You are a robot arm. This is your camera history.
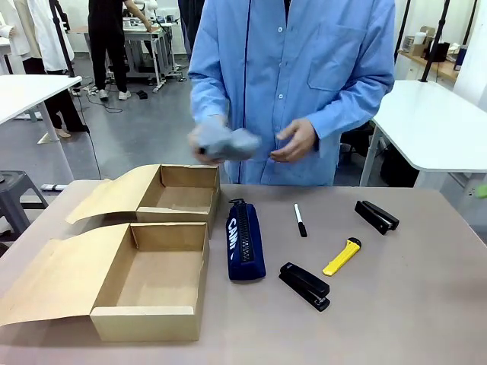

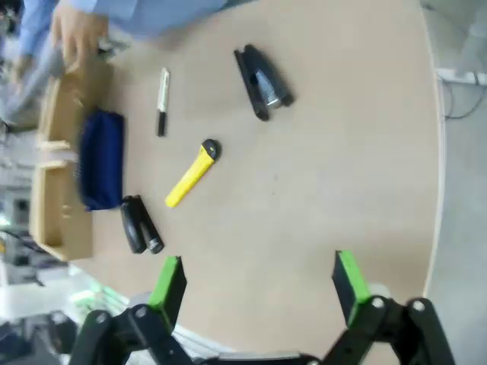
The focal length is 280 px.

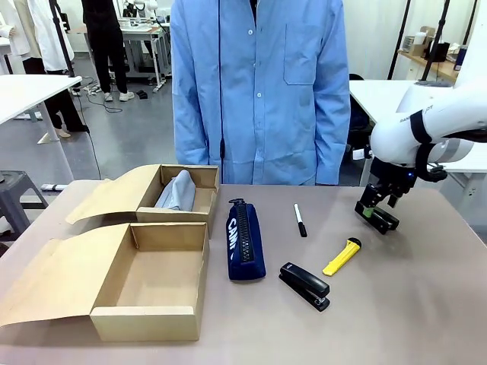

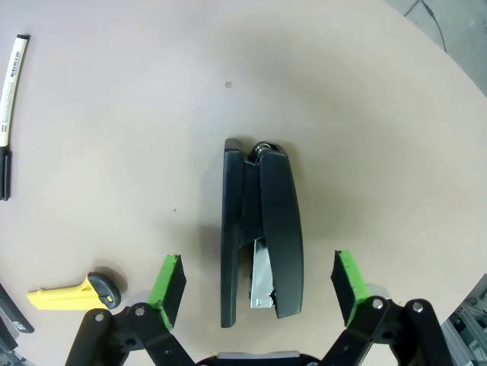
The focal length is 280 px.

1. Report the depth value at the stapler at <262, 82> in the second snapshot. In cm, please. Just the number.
36.7
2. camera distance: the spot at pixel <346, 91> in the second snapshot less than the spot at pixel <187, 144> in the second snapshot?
yes
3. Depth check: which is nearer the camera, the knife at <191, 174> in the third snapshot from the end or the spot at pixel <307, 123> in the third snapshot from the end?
spot at pixel <307, 123> in the third snapshot from the end
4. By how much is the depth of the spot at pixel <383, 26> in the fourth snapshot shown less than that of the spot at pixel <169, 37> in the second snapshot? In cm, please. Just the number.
37.7
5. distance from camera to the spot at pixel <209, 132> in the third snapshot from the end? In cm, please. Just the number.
43.8
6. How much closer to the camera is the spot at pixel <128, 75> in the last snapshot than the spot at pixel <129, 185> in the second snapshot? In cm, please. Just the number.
38.7
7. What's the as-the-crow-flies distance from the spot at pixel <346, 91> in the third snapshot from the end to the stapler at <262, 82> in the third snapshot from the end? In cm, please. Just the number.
11.6
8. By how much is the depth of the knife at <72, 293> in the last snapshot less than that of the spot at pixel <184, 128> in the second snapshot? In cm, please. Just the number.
26.8
